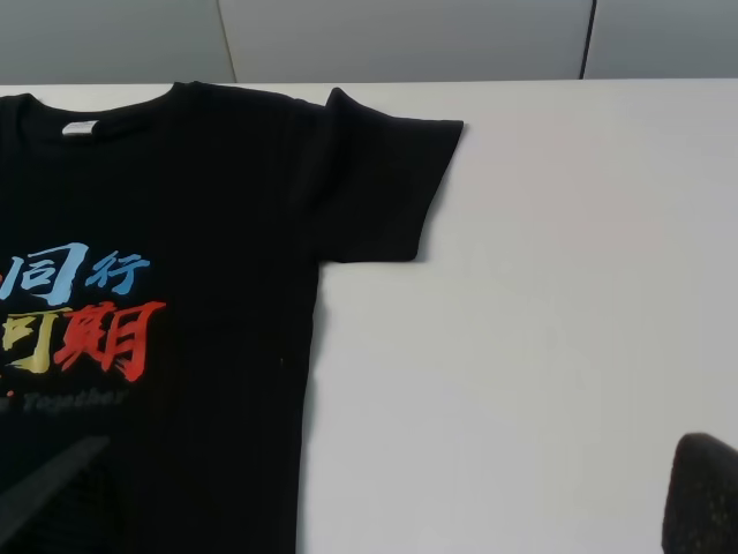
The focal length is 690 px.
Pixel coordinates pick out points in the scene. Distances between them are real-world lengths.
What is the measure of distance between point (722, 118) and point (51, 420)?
0.561 m

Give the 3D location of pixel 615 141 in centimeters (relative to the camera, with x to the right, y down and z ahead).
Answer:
(20.5, -11.6, 57.8)

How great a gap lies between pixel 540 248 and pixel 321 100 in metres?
0.266

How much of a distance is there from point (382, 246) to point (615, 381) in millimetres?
187

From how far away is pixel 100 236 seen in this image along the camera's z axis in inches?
21.26

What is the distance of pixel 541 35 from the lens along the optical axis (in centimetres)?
72.6

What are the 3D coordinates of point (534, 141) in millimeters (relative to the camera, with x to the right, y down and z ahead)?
(142, -119, 586)

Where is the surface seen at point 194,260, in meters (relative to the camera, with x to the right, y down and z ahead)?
(-0.127, -0.017, 0.515)

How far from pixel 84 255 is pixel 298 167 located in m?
0.179

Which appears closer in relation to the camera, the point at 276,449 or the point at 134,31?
the point at 276,449

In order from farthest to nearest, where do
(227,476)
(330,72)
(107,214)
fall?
(330,72), (107,214), (227,476)

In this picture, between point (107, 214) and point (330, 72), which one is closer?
point (107, 214)

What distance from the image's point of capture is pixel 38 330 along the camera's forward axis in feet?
1.562

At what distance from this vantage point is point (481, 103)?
62.8 cm

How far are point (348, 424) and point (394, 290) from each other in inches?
4.31

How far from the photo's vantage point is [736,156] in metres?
0.555

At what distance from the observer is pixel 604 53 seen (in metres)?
0.735

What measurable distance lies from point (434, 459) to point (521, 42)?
502 millimetres

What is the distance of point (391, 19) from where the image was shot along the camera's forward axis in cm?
72.3

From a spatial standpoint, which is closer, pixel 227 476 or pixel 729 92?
pixel 227 476

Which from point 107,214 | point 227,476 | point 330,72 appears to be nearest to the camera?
point 227,476

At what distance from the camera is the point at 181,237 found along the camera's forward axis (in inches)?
21.01

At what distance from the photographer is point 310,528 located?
1.239ft
